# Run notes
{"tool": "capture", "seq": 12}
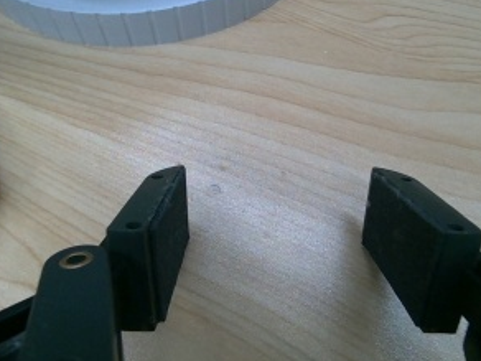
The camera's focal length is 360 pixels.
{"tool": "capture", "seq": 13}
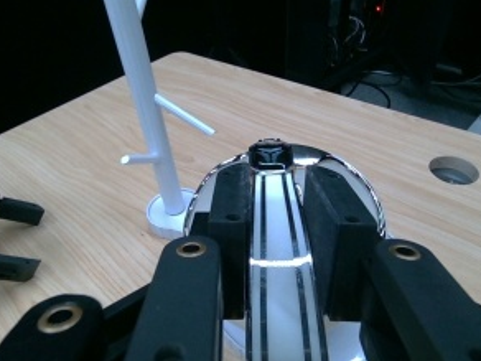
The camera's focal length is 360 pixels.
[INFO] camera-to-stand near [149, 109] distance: 28 cm
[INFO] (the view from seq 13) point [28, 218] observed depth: 37 cm
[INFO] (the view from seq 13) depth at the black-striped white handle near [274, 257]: 8 cm
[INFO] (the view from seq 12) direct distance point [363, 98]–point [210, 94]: 6 cm
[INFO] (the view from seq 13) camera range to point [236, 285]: 8 cm
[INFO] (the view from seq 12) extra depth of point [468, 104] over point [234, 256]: 3 cm
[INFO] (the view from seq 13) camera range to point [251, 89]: 57 cm
